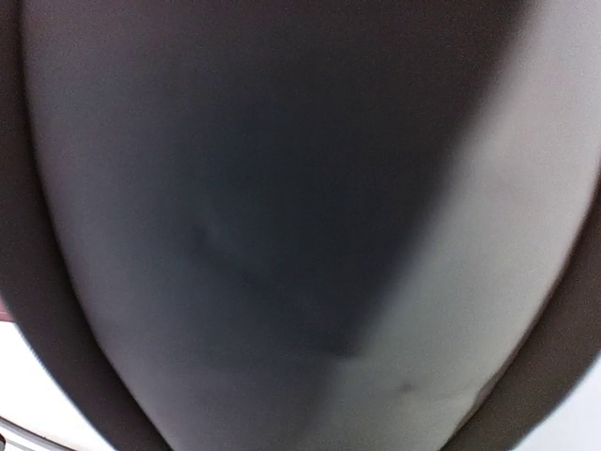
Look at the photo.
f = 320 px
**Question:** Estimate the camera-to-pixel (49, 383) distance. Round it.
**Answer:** 0.23 metres

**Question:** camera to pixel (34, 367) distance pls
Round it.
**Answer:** 0.22 metres

